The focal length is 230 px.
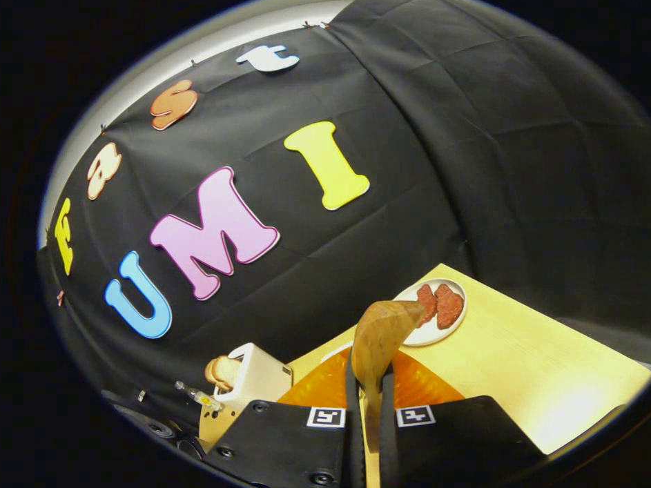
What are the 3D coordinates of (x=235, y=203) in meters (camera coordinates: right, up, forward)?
(-0.274, 0.135, 0.618)

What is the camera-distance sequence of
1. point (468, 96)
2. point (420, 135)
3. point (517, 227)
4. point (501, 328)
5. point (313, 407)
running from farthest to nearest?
point (420, 135) > point (517, 227) > point (468, 96) > point (501, 328) > point (313, 407)

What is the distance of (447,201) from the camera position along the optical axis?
75.6cm

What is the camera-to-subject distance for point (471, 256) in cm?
81.5

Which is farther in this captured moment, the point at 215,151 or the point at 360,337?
the point at 215,151

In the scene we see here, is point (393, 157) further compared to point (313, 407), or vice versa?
point (393, 157)

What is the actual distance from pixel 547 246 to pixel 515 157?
1.221ft

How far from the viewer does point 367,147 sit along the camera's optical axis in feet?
2.231

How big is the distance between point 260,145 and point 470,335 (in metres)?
0.793

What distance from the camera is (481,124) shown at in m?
0.465

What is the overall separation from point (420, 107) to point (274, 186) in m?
0.602

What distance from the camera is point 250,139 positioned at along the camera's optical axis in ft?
1.991

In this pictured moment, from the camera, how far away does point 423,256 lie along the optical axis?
757 millimetres

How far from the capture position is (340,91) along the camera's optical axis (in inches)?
25.25

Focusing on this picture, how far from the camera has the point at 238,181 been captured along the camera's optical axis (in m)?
0.614

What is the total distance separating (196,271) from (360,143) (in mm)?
709

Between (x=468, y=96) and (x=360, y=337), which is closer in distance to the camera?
(x=360, y=337)

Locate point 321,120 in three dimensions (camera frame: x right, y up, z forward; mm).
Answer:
(-36, 473, 643)

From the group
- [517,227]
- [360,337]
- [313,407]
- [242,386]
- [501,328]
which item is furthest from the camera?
[517,227]

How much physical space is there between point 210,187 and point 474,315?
0.796 m

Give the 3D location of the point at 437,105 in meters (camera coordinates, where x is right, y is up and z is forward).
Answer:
(0.350, 0.556, 0.545)

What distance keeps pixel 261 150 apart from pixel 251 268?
0.413m

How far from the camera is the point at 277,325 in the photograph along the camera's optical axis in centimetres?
67.4
